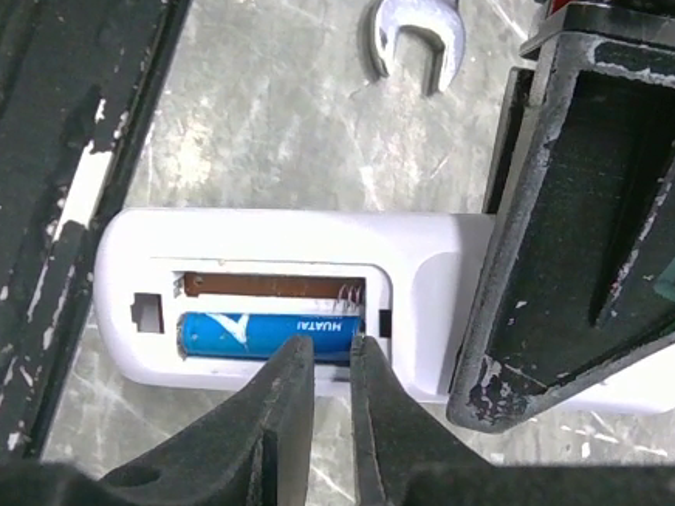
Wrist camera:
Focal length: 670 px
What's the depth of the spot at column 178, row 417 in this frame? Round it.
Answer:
26 cm
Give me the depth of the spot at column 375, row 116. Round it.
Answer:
30 cm
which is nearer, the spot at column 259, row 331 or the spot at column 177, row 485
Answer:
the spot at column 177, row 485
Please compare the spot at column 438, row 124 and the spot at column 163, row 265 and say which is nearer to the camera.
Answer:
the spot at column 163, row 265
